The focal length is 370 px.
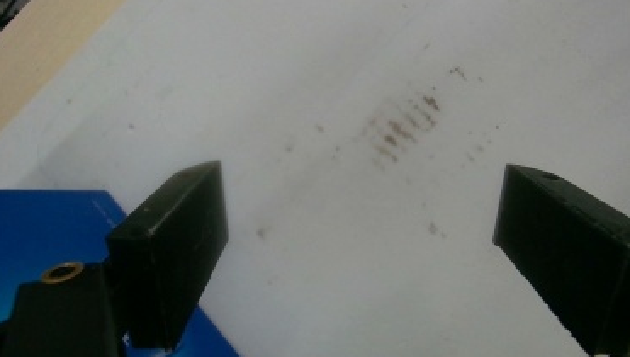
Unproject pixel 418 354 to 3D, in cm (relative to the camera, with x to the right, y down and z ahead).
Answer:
(8.5, 14.4, 30.0)

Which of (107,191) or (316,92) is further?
(107,191)

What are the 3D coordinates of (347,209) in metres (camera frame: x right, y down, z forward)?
(0.027, 0.026, 0.310)

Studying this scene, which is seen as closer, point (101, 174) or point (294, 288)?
point (294, 288)

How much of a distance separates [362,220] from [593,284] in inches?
9.42

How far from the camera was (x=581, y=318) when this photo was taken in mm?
73

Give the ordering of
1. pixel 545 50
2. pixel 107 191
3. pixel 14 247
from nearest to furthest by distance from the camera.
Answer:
1. pixel 14 247
2. pixel 545 50
3. pixel 107 191

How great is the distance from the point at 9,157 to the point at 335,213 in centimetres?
31.5

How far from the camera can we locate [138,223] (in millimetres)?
73

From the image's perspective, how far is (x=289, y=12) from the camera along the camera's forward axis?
320 mm

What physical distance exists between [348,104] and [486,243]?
0.525 feet

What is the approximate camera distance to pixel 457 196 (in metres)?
0.30

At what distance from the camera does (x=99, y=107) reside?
13.53 inches

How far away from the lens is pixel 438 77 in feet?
0.99

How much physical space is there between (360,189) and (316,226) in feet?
0.16

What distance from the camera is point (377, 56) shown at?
309 mm

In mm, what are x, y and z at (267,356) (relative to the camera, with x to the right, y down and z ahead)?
(-40, 151, 317)

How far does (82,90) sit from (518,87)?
386mm

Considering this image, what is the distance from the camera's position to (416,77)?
0.30 m

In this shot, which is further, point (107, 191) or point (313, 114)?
point (107, 191)

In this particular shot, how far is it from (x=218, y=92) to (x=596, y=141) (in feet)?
1.03

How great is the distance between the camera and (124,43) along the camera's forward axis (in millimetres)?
342

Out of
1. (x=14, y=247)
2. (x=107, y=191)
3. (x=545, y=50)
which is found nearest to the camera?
(x=14, y=247)
